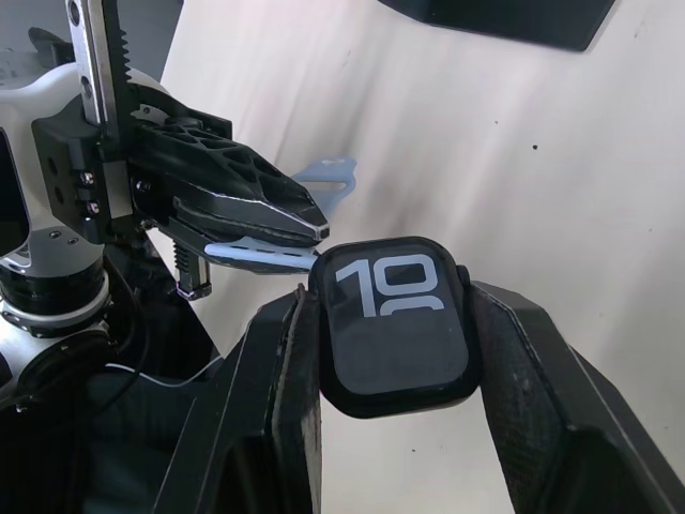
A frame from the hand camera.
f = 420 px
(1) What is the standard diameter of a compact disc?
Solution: 12 centimetres
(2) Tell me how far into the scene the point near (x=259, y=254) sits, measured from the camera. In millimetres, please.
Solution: 107 mm
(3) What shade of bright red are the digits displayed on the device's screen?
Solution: The digits are not red; they are a pale bluish-grey.
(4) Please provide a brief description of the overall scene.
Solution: A black smartwatch with large pale digits on its screen is held between the dark fingers of a gripper above a light-coloured surface. To the left, another robotic arm with a black gripper is positioned beside pale blue, strap-like material near the watch. Part of a black object is visible at the top of the view.
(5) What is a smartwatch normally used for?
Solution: It is normally worn on the wrist to tell the time, show notifications and track activity.
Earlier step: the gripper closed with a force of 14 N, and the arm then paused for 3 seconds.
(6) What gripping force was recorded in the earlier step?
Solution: 14 N
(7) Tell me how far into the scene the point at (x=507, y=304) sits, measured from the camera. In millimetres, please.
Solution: 79 mm
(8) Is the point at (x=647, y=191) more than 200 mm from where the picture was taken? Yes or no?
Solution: No
